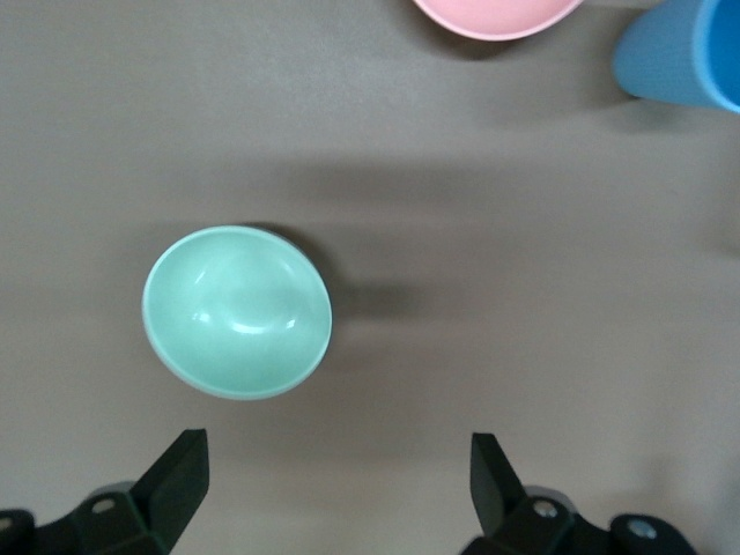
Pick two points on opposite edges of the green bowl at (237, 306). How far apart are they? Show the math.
True span ≈ 13.6 cm
Opposite edges: (142, 312), (331, 312)
Apparent span = 331 - 142 = 189 px
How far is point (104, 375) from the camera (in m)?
0.395
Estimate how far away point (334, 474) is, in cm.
43.9
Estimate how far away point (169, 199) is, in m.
0.345
